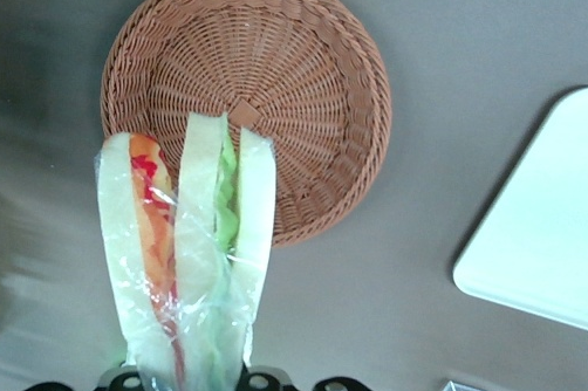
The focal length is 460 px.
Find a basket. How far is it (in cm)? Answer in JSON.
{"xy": [250, 42], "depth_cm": 45.5}
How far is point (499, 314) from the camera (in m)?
0.575
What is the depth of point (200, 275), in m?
0.132
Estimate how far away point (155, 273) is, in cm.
13.2
